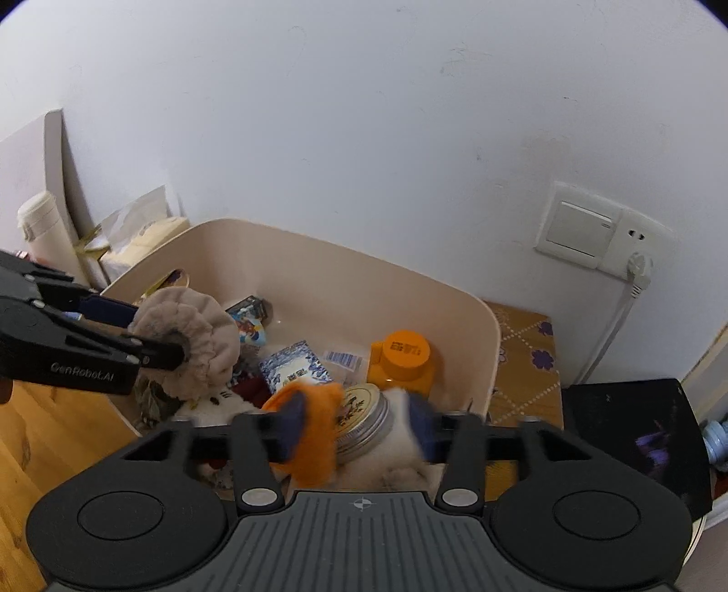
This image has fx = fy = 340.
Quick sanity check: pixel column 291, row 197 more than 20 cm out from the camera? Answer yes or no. yes
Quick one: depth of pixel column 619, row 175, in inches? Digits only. 9.9
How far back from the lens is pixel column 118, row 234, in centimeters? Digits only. 33.5
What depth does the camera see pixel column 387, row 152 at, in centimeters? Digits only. 31.8
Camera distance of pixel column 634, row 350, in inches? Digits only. 14.6
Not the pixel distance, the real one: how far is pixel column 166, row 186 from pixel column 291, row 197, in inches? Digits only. 7.5
